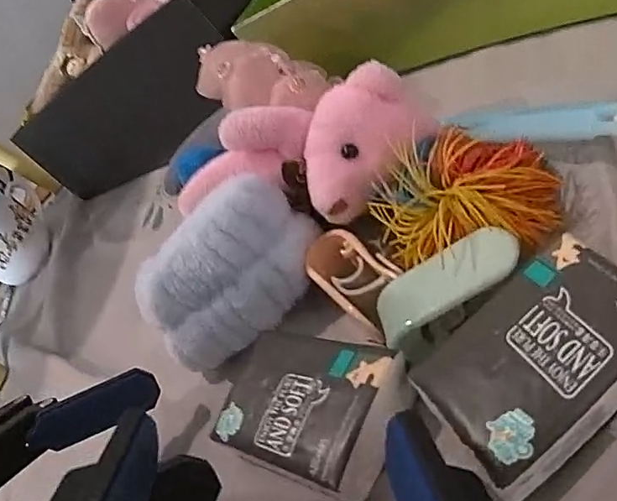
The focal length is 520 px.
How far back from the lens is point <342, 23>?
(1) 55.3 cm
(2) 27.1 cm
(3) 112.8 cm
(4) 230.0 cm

(2)

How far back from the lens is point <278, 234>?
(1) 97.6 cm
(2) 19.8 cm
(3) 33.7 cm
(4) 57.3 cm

(2)

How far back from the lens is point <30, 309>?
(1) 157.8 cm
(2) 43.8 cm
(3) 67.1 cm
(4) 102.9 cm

(2)

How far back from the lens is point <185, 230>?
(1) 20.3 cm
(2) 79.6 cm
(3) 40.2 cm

(1)

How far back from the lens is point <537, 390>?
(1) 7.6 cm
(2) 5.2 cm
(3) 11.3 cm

(3)

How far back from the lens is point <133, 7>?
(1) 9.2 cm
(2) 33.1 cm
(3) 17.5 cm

(2)

